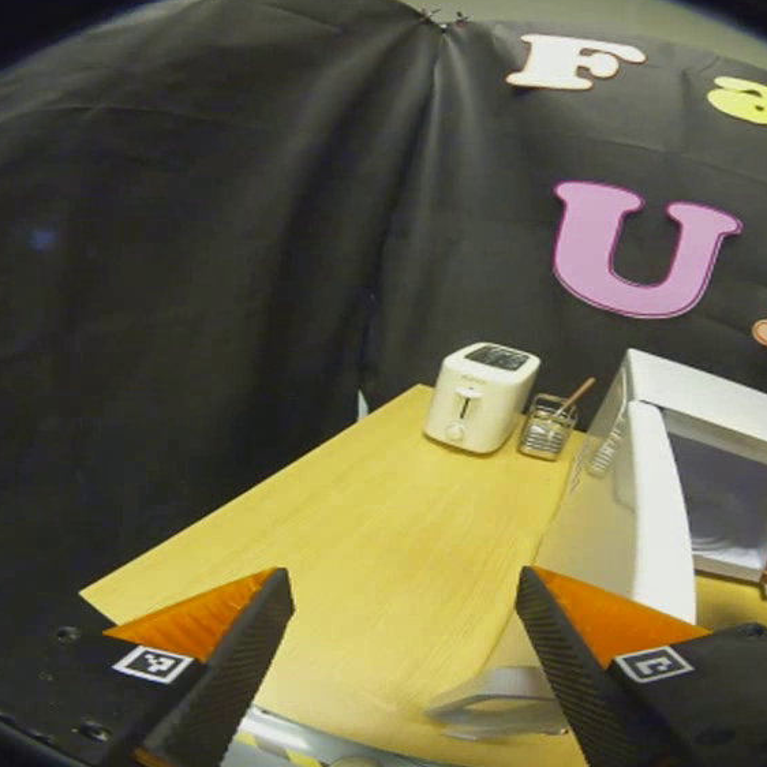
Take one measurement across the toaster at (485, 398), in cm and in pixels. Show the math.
Actual size ≈ 13.9 cm
Opposite edges: (436, 382), (522, 410)
Size in pixels = √((522 − 436)² + (410 − 382)²) = 90 px
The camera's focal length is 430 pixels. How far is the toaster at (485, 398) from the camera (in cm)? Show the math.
Depth = focal length × actual size ÷ size in pixels = 430 × 13.9 ÷ 90 = 66.4 cm
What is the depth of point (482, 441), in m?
0.651
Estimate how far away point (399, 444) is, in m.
0.666
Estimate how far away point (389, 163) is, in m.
0.641
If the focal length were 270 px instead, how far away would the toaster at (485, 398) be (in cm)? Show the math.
Depth = focal length × actual size ÷ size in pixels = 270 × 13.9 ÷ 90 = 41.7 cm
